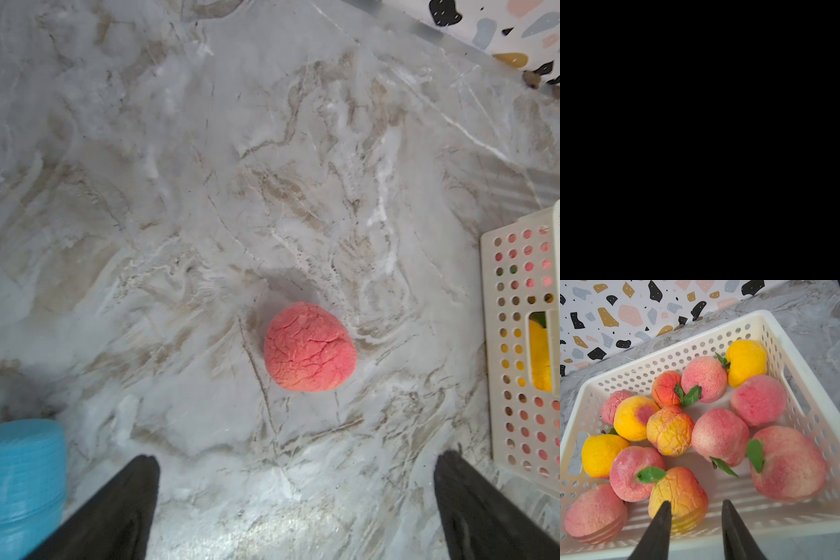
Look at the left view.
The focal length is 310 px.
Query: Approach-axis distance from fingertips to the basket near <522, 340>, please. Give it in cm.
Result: 18.1 centimeters
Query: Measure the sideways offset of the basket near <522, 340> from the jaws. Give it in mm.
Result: 213 millimeters to the right
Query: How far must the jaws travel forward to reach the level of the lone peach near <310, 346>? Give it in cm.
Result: 10.2 centimeters
